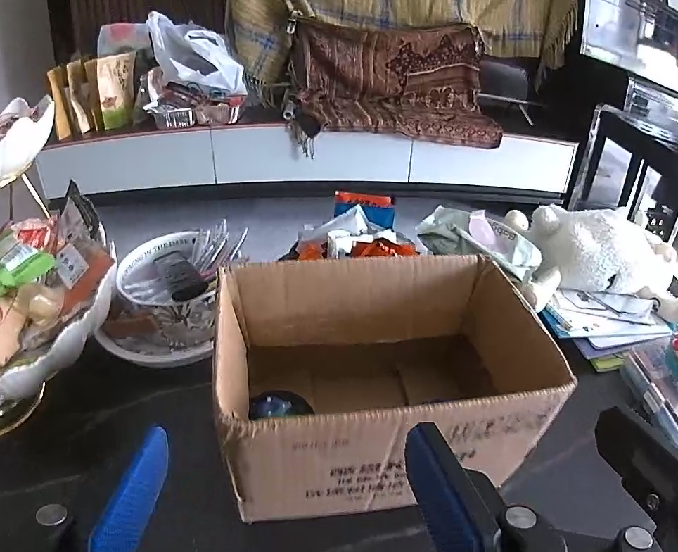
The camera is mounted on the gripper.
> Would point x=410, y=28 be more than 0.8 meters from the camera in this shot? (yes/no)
yes
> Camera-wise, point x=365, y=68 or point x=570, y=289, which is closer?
point x=570, y=289
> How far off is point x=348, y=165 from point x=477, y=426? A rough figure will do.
around 1.2 meters
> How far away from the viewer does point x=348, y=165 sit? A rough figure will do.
around 1.4 meters
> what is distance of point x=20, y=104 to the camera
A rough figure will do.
around 0.4 meters
